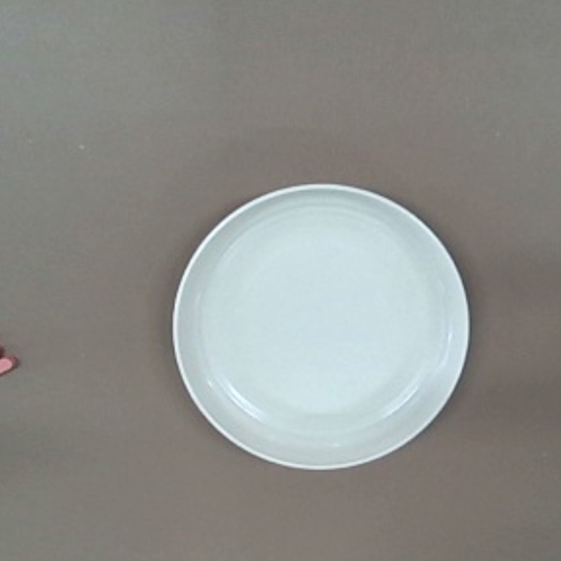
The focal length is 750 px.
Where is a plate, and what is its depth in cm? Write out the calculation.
Position in the image: (319, 305)
Edge pixels: (173, 327), (468, 327)
Size in pixels = 468 - 173 = 295 px
True size ≈ 19.8 cm
Distance from the camera = focal length * true size / size in pixels = 750 * 19.8 / 295 = 50.3 cm
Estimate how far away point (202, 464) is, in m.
0.557
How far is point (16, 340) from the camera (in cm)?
52.4
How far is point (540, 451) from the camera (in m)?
0.561
